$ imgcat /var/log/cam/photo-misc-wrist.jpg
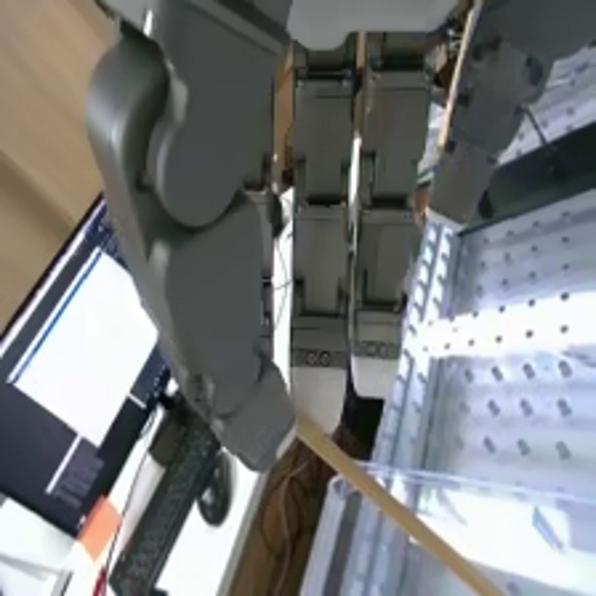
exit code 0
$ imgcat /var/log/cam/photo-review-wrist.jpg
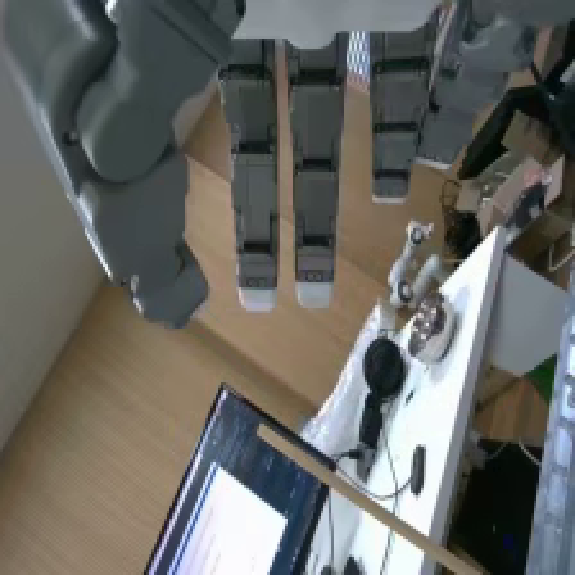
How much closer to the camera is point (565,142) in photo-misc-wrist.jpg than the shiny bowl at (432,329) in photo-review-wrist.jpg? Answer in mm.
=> 297 mm
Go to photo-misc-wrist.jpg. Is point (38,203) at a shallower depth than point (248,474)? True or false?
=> false
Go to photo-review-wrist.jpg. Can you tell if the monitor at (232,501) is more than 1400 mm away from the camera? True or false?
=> false
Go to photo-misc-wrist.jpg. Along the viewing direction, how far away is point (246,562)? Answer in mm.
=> 1577 mm
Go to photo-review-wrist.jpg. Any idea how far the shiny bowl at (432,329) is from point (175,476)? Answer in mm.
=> 2170 mm
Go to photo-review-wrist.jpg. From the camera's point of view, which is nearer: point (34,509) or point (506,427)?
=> point (506,427)
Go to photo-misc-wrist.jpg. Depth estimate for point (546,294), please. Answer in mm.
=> 317 mm
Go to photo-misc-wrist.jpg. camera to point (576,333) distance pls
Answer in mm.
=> 277 mm
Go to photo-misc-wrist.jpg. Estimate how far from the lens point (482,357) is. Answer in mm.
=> 332 mm
